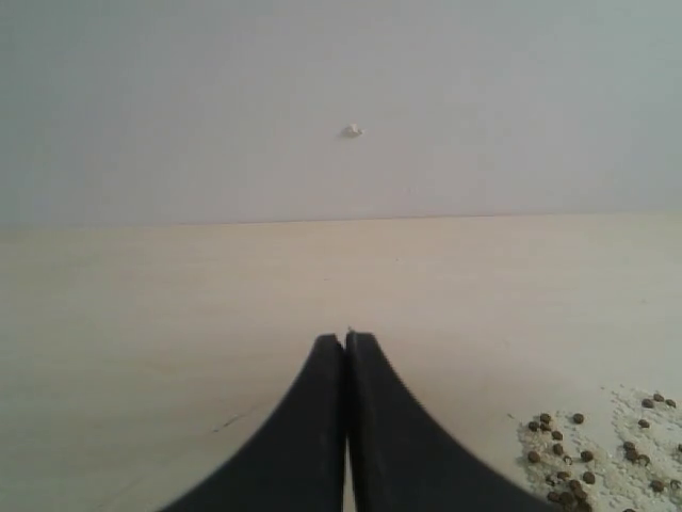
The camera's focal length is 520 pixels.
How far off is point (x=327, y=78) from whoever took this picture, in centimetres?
64cm
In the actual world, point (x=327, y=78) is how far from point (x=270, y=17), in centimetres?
10cm
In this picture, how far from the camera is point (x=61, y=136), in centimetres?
62cm
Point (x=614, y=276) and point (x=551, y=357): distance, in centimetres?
21cm
